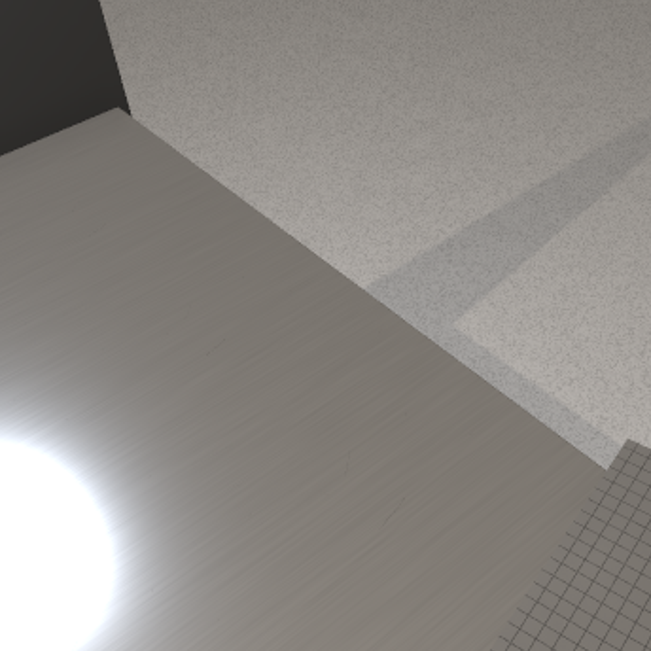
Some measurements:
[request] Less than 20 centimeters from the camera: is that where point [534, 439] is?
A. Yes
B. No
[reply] B.
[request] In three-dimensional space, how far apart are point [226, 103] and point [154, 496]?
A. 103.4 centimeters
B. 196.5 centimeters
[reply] B.
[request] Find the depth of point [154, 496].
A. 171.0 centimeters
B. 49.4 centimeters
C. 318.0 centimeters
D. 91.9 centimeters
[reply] B.
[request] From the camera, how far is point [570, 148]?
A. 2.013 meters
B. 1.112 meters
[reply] A.
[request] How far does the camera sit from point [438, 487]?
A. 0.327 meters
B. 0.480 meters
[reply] B.
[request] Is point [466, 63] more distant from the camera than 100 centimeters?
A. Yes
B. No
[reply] A.
